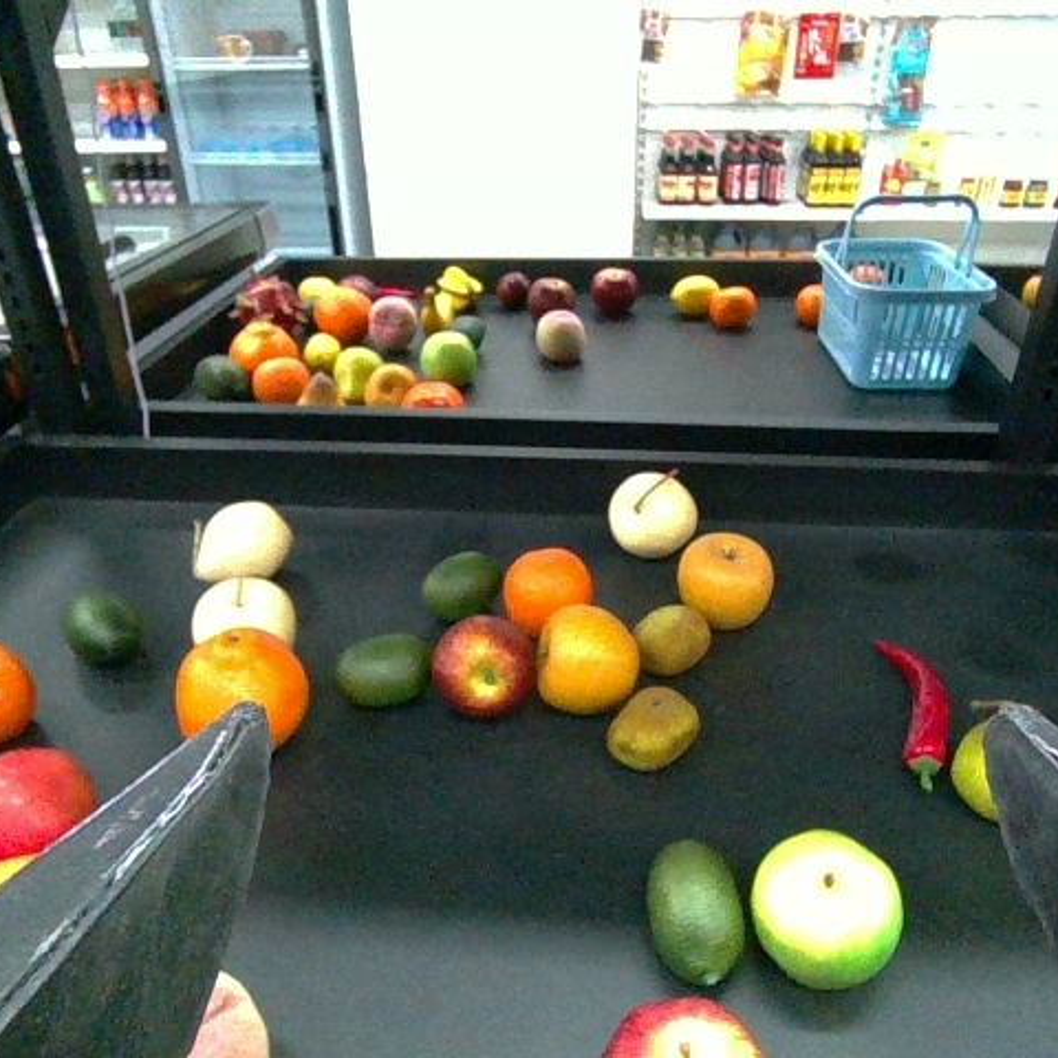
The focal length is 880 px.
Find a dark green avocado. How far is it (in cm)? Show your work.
Location: (697, 909)
Edge pixels: (683, 840), (707, 985)
Size in pixels = √((707 − 683)² + (985 − 840)²) = 147 px
True size ≈ 8.3 cm
Distance = focal length × true size ÷ size in pixels = 880 × 8.3 ÷ 147 = 49.7 cm
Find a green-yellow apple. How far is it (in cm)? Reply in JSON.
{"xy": [829, 904], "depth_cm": 49.7}
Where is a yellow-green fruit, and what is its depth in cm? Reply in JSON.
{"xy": [968, 768], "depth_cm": 63.0}
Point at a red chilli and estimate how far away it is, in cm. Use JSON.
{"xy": [922, 706], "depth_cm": 70.4}
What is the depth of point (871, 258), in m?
1.718
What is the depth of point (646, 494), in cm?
93.1
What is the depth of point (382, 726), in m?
0.708
